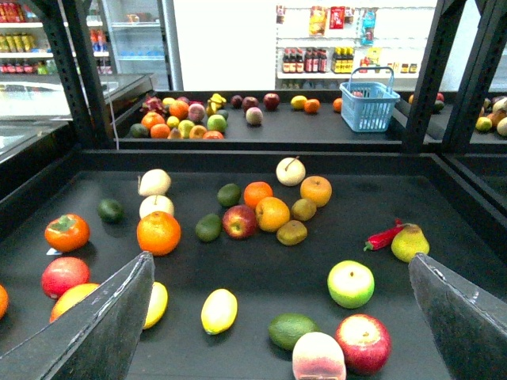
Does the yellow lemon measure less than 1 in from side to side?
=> Nope
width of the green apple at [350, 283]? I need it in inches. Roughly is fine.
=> Somewhere near 3 in.
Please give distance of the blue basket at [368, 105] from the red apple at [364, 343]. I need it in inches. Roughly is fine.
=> Looks like 43 in.
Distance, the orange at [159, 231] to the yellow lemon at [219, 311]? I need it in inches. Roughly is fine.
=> About 9 in apart.
